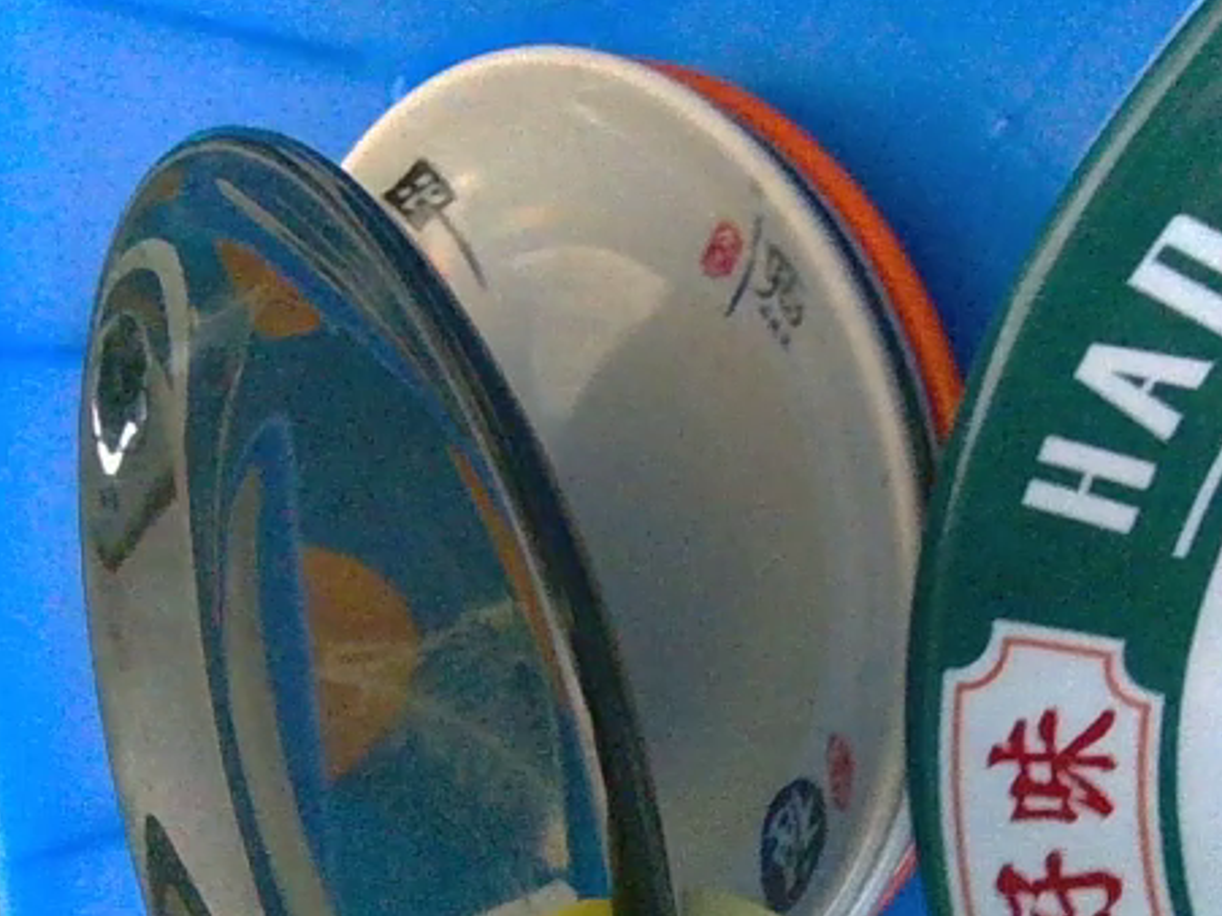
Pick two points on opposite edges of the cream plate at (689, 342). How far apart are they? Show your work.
Physical size: about 11.8 cm
Edges: (526, 49), (899, 856)
Size in the image = sqrt((899 - 526)^2 + (856 - 49)^2) = 889 px
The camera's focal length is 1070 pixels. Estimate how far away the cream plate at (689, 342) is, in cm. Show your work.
Depth = focal length * physical size / size in the image = 1070 * 11.8 / 889 = 14.2 cm
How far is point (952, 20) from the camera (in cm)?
13.4
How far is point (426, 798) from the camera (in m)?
0.145
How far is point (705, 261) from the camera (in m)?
0.144
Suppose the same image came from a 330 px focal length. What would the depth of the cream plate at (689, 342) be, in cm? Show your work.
Depth = focal length * physical size / size in the image = 330 * 11.8 / 889 = 4.4 cm
